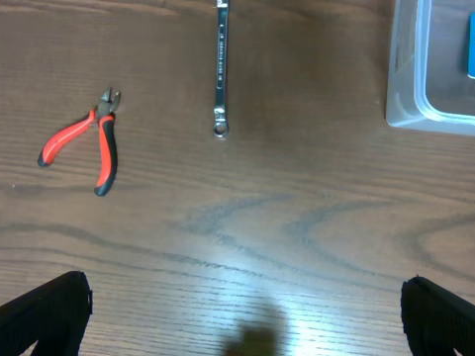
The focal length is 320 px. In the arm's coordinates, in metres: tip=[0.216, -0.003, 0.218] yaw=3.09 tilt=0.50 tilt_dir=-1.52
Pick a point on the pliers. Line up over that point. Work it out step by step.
Pliers: pixel (100, 117)
Going straight down, the gripper lands at: (257, 221)
Offset right in the picture ≈ -0.165 m
Offset up in the picture ≈ 0.107 m
Picture right, in the arm's axes = (cos(yaw), sin(yaw)) = (cos(3.09), sin(3.09)) = (-0.999, 0.052)
Picture up, in the arm's axes = (-sin(yaw), cos(yaw)) = (-0.052, -0.999)
Move = offset right * picture right + offset up * picture up = -0.165 * (-0.999, 0.052) + 0.107 * (-0.052, -0.999) = (0.159, -0.115) m
New position = tip + move = (0.216, -0.003) + (0.159, -0.115) = (0.375, -0.118) m
Distance to move = sqrt(0.159^2 + (-0.115)^2) = 0.196 m
Lined up before moving (within 0.02 m)? 0.196 >= 0.02, so no
